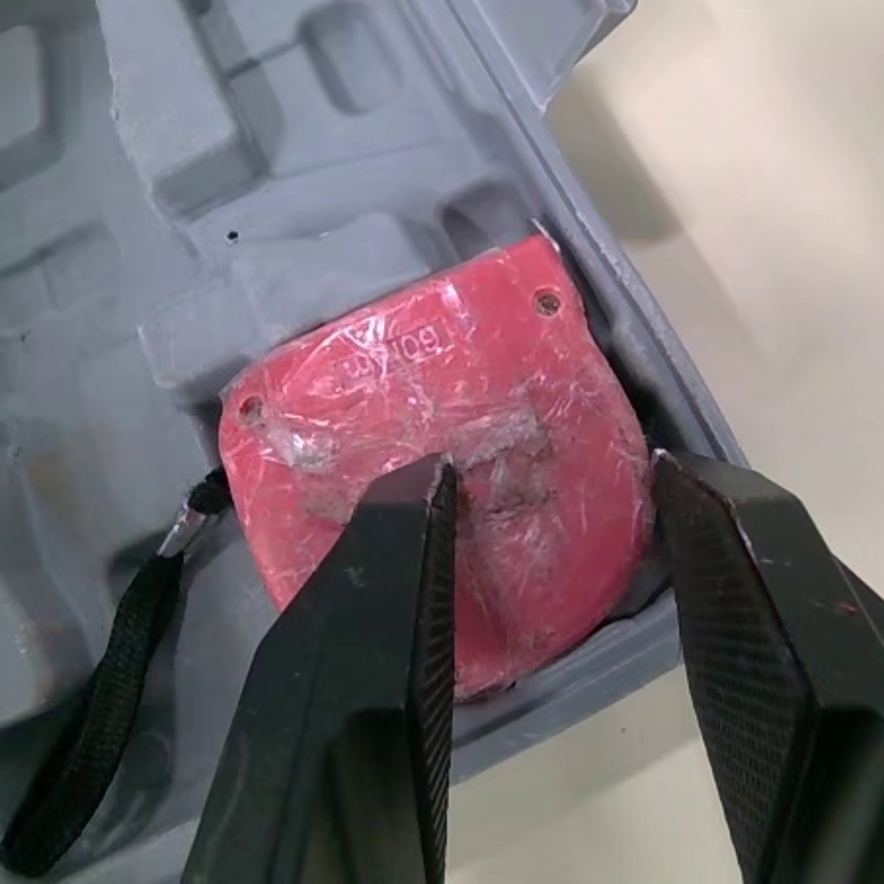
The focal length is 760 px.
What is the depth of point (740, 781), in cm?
7.1
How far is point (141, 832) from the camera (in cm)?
10.6
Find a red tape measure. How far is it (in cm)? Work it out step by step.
Pixel: (391, 406)
Edge pixels: (362, 309), (530, 670)
Size in pixels = sqrt((530 - 362)^2 + (670 - 309)^2) = 398 px
True size ≈ 5.5 cm
Depth = focal length * true size / size in pixels = 760 * 5.5 / 398 = 10.5 cm
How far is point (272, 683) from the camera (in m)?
0.060
